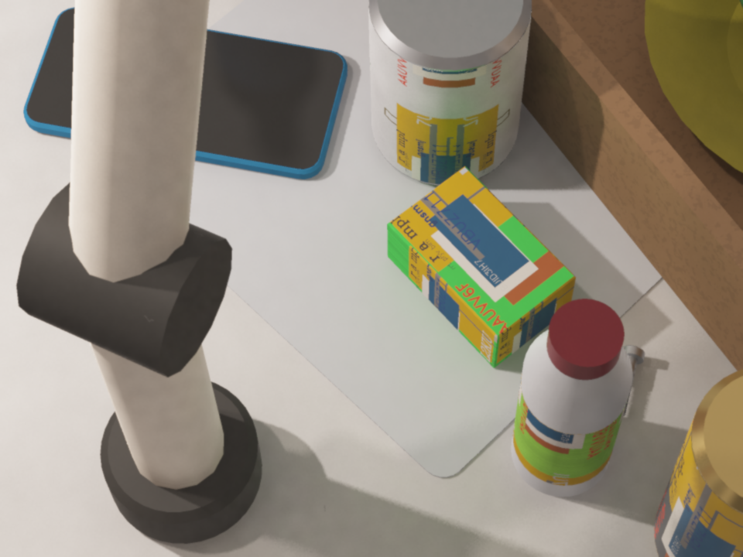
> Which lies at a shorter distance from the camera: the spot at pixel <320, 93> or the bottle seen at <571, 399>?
the bottle seen at <571, 399>
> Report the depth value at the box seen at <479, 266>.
32 inches
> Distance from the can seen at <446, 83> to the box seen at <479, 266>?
3 inches
